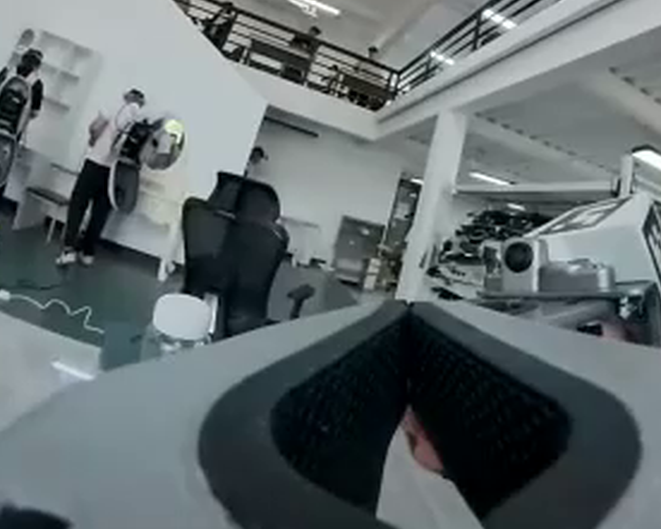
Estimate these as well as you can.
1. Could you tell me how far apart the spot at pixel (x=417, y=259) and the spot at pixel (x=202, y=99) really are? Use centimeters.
Roughly 283.0 cm.
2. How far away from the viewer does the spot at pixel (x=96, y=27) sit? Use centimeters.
The spot at pixel (x=96, y=27) sits about 312.0 cm away.
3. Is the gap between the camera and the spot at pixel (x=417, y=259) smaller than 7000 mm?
Yes.
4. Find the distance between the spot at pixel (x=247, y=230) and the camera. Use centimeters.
The depth is 155.4 cm.
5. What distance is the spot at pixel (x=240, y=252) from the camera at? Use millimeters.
The camera is 1605 mm from the spot at pixel (x=240, y=252).
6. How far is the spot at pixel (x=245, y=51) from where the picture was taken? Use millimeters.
4842 mm or so.
